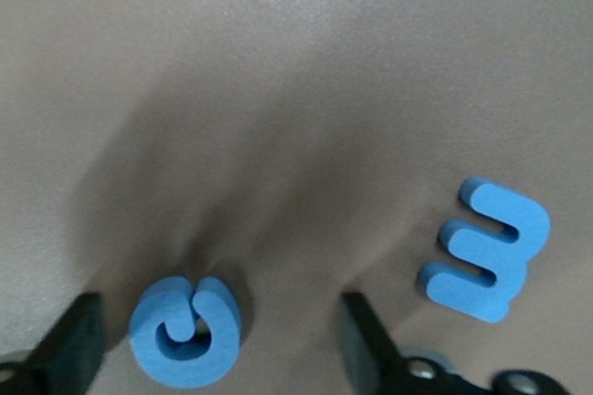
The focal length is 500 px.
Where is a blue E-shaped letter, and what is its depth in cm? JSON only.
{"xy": [486, 250], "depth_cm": 13.4}
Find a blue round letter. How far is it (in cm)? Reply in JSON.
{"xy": [185, 332], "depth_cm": 13.6}
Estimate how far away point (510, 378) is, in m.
0.101
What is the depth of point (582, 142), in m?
0.135
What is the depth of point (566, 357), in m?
0.145
